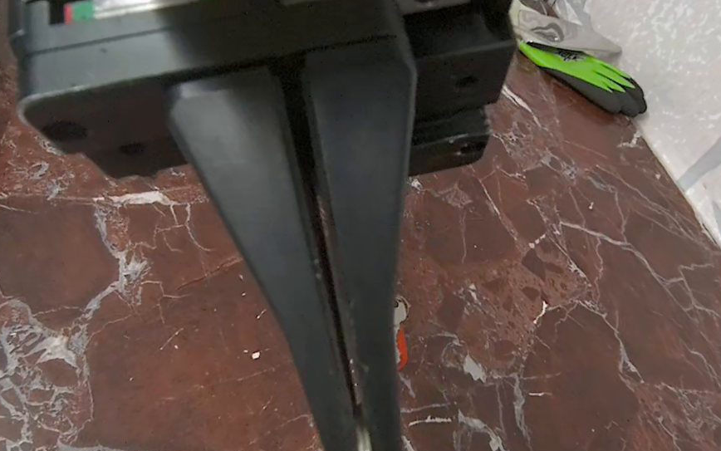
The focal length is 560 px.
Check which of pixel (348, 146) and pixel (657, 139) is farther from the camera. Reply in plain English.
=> Farther: pixel (657, 139)
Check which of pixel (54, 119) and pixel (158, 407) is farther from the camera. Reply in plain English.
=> Farther: pixel (158, 407)
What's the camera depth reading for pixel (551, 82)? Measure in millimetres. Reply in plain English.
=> Roughly 710 mm from the viewpoint.
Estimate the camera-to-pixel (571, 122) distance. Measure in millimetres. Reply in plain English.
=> About 664 mm.
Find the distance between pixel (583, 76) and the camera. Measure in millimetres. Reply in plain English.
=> The depth is 705 mm.
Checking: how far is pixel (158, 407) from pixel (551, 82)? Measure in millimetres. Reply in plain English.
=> About 589 mm, straight-line.
